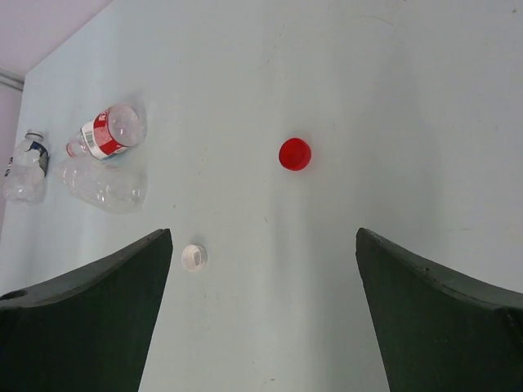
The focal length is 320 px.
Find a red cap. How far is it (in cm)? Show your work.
Position in the image: (295, 151)
Opposite edges: (295, 138), (295, 170)
Span in pixels = 170 - 138 = 32 px
Actual span ~ 3.2 cm
Distance from the camera = focal length * actual span / span in pixels = 320 * 3.2 / 32 = 32.0 cm
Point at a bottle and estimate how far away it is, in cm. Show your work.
Position in the image: (26, 171)
Opposite edges: (22, 200), (31, 129)
Span in pixels = sqrt((31 - 22)**2 + (200 - 129)**2) = 72 px
Actual span ~ 14.5 cm
Distance from the camera = focal length * actual span / span in pixels = 320 * 14.5 / 72 = 64.4 cm
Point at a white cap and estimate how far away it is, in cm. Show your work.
Position in the image: (194, 255)
Opposite edges: (194, 245), (194, 271)
Span in pixels = 271 - 245 = 26 px
Actual span ~ 3.1 cm
Distance from the camera = focal length * actual span / span in pixels = 320 * 3.1 / 26 = 38.2 cm
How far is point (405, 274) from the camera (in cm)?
9.5
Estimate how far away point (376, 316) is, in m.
0.122
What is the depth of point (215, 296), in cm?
35.5
